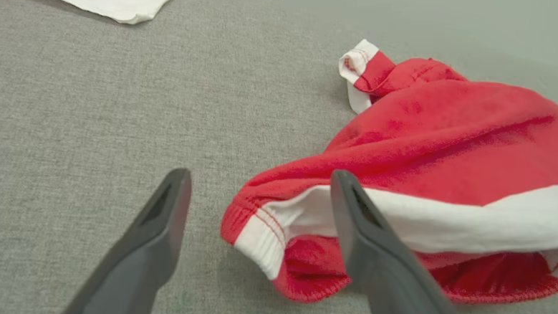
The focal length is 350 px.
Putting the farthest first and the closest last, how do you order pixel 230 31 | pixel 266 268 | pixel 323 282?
pixel 230 31, pixel 323 282, pixel 266 268

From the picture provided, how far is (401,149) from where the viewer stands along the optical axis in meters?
0.165

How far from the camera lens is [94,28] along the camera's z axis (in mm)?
243

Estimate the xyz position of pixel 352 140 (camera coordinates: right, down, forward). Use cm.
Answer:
(3.6, -0.8, 18.0)

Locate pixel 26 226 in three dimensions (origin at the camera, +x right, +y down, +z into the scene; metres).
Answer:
(-0.107, 0.029, 0.139)

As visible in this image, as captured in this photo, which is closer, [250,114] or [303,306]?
[303,306]

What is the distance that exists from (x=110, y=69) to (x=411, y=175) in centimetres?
18.7

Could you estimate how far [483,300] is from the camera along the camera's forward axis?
0.167m

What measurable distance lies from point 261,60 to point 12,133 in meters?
0.175

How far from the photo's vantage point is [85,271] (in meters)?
0.136

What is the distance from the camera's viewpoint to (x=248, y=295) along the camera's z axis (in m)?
0.152

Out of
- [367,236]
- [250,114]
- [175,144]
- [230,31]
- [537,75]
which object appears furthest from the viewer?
[537,75]

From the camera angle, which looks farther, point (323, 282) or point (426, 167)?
point (426, 167)

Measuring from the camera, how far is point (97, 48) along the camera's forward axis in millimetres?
229

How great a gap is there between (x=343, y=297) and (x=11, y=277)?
14.1cm

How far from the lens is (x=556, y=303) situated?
0.201 meters

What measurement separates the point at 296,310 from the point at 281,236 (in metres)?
0.043

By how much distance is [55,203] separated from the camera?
14.9 centimetres

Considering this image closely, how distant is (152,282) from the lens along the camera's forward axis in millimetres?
74

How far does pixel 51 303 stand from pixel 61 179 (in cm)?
5.8

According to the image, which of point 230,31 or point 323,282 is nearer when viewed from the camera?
point 323,282

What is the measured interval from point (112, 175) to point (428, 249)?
0.483 ft

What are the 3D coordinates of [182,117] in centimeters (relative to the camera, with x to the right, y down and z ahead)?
(-5.7, -2.3, 20.5)
